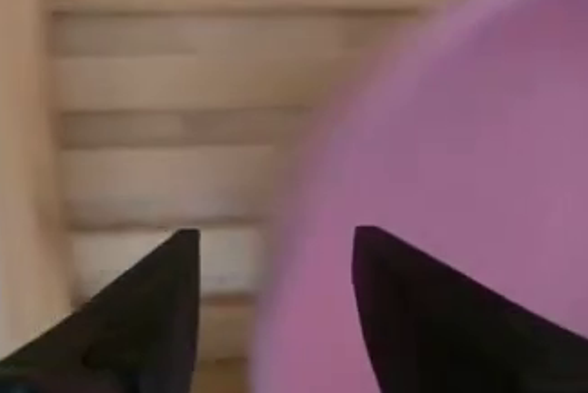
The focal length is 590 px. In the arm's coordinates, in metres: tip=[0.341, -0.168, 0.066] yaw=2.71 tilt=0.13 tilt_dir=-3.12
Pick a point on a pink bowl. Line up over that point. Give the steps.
Pink bowl: pixel (563, 145)
Where the gripper would land: (226, 142)
Error right in the image ≈ 0.107 m
Error up in the image ≈ -0.003 m
Image right, in the arm's axes = (cos(yaw), sin(yaw)) = (cos(2.71), sin(2.71)) = (-0.908, 0.418)
Image up, in the arm's axes = (-sin(yaw), cos(yaw)) = (-0.418, -0.908)
Move = error right × image right + error up × image up = 0.107 × (-0.908, 0.418) + (-0.003) × (-0.418, -0.908) = (-0.096, 0.047) m
New position = tip + move = (0.341, -0.168) + (-0.096, 0.047) = (0.245, -0.121) m
Distance to move = √((-0.096)² + 0.047²) = 0.107 m
Lined up before moving (within 0.02 m)? 0.107 ≥ 0.02, so no
